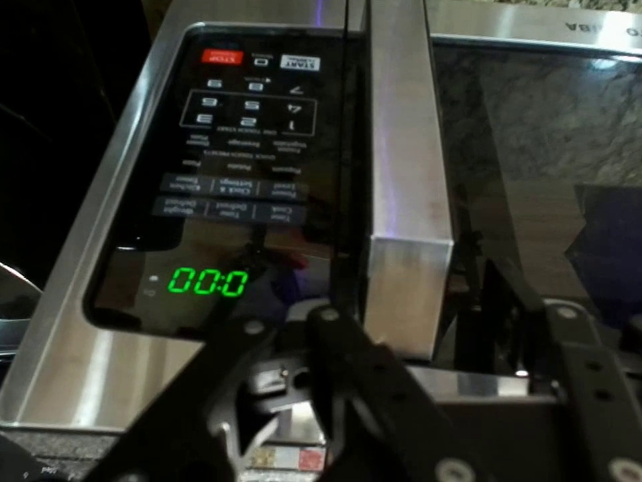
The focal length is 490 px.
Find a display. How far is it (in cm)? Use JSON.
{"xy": [231, 288], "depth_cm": 17.4}
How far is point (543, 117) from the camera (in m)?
0.245
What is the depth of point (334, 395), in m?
0.105
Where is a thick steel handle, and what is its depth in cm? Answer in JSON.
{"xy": [413, 232], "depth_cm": 14.1}
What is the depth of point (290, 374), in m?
0.116
